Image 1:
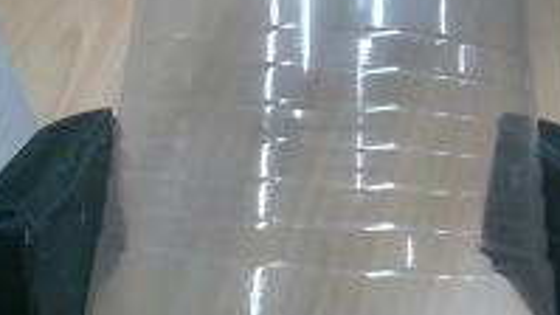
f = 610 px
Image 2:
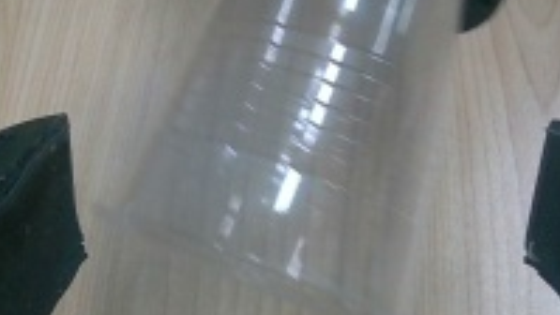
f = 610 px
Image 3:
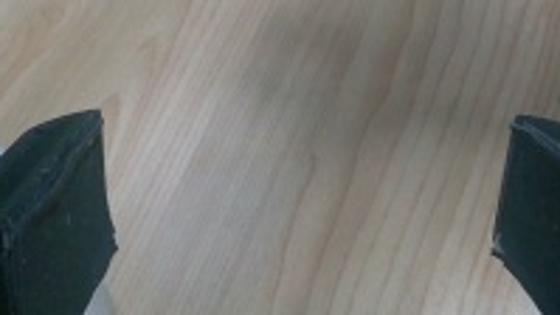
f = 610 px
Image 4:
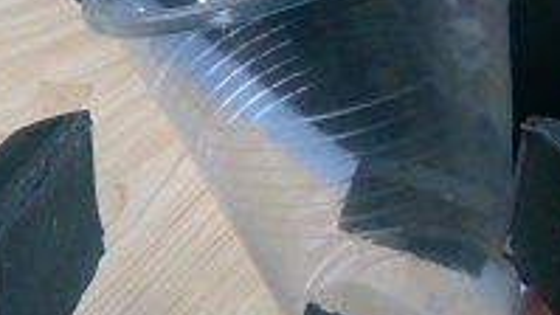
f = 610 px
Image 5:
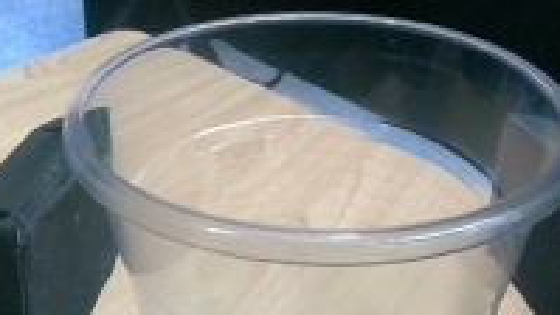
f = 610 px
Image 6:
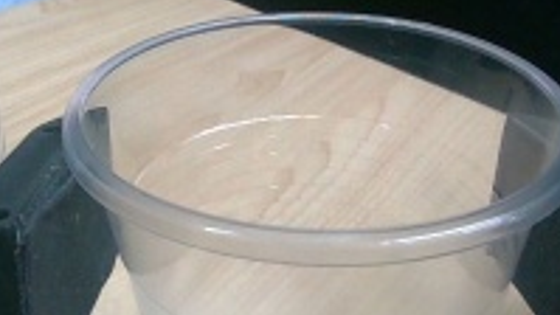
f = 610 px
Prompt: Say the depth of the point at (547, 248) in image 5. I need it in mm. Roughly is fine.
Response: Maybe 90 mm.

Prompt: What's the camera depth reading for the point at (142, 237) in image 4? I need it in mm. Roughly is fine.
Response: It's 291 mm away.

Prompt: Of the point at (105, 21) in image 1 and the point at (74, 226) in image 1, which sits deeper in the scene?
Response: The point at (105, 21) in image 1 is further.

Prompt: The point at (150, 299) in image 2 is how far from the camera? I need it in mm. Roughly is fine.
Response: Estimated at 200 mm.

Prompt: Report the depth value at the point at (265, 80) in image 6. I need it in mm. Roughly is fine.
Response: Somewhere near 131 mm.

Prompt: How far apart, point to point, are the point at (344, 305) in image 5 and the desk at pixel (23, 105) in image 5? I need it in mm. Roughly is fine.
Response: Straight line: 378 mm.

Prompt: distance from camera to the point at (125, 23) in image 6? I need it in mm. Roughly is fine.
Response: Looks like 420 mm.

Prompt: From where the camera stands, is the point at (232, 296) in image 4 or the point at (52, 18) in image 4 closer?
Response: The point at (232, 296) in image 4 sits closer.

